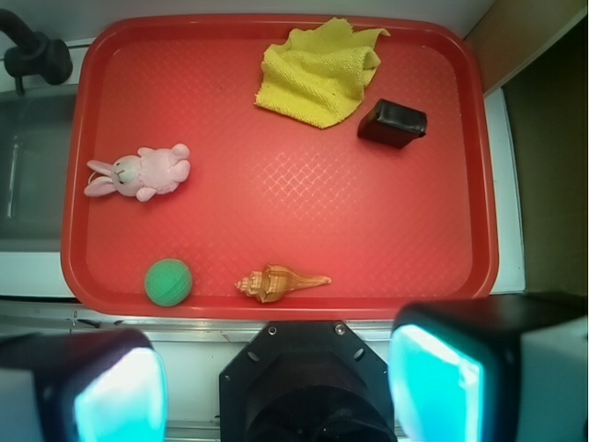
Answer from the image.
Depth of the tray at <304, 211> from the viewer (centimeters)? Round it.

Maybe 29 cm.

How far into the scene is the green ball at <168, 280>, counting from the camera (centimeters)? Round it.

25 cm.

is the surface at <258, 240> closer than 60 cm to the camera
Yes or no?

yes

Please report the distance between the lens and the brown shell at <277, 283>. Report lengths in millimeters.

257 mm or so.

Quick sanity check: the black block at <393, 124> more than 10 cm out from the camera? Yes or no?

yes

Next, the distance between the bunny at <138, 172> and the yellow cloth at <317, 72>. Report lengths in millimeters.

Somewhere around 193 mm.

